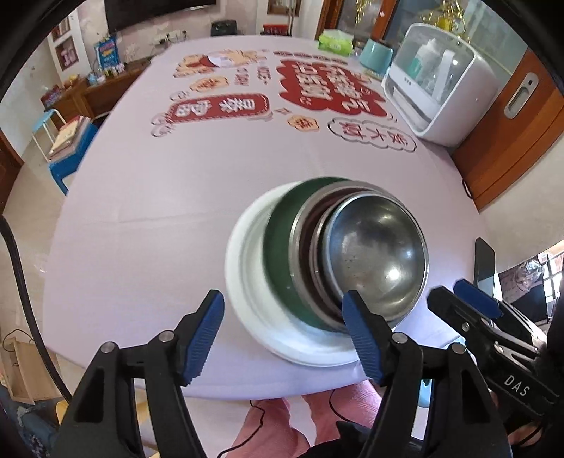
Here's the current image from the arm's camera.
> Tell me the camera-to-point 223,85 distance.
40.6 centimetres
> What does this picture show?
A stack of nested bowls and plates sits on a pale pink table with red printed designs, with black gripper fingers in the foreground and a person's legs at the near edge.
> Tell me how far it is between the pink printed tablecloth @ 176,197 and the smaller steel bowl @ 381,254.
26.3 centimetres
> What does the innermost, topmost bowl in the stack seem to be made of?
Shiny metal, likely stainless steel
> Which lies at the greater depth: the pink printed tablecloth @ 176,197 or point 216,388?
the pink printed tablecloth @ 176,197
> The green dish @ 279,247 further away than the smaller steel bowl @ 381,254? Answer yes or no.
yes
